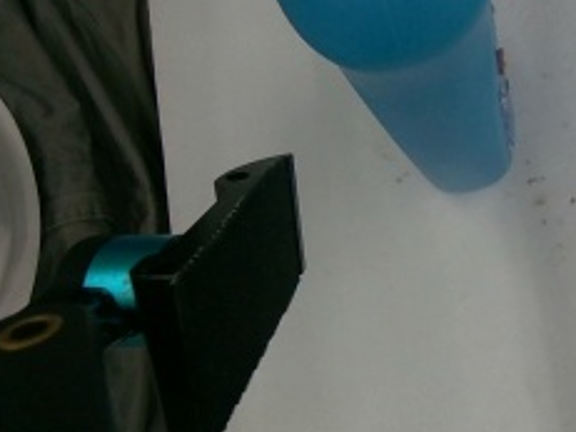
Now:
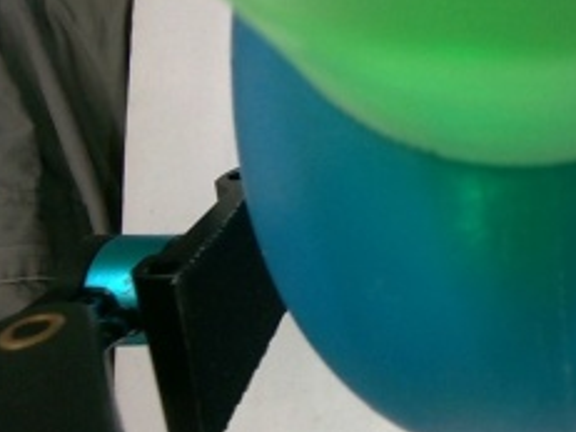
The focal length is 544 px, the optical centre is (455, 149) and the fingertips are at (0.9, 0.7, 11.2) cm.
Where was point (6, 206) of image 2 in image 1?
[71, 164]
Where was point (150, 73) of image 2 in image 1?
[168, 50]
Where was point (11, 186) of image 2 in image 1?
[71, 149]
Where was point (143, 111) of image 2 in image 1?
[167, 75]
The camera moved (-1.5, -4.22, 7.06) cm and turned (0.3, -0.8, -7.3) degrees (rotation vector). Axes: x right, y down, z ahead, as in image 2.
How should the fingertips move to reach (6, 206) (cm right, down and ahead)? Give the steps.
Match in image 1: (71, 164)
Lens distortion: small
Without the rotation = (71, 164) rotated by (-0.3, 0.8, 7.3) degrees = (83, 119)
Disparity in y = 119 - 206 = -87 px
Pixels from centre = 119 - 149 = -30 px
Depth = (focal length × move down - pixels from centre × move ahead) / disparity = (544 × (-4.22) - (-30) × 7.06) / (-87) = (-2295.68 - (-211.8)) / (-87) = -2083.88 / (-87) = 24.0 cm
Right of the camera ≈ -20.1 cm
Down from the camera ≈ 2.5 cm
Offset = (right, down, depth) - fingertips = (-20.1, 2.5, 24.0) - (0.9, 0.7, 11.2) = (-21.0, 1.8, 12.8) cm
Between the fingers? no
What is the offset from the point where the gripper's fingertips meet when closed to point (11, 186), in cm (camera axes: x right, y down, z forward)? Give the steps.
Match in image 1: (71, 149)
Lens distortion: small
Without the rotation = (71, 149) rotated by (-0.3, 0.8, 7.3) degrees = (85, 104)
Disparity in y = 104 - 186 = -82 px
Pixels from centre = 104 - 149 = -45 px
Depth = (focal length × move down - pixels from centre × move ahead) / disparity = (544 × (-4.22) - (-45) × 7.06) / (-82) = (-2295.68 - (-317.7)) / (-82) = -1977.98 / (-82) = 24.1 cm
Right of the camera ≈ -19.9 cm
Down from the camera ≈ 1.7 cm
Offset = (right, down, depth) - fingertips = (-19.9, 1.7, 24.1) - (0.9, 0.7, 11.2) = (-20.8, 1.0, 12.9) cm
Between the fingers? no
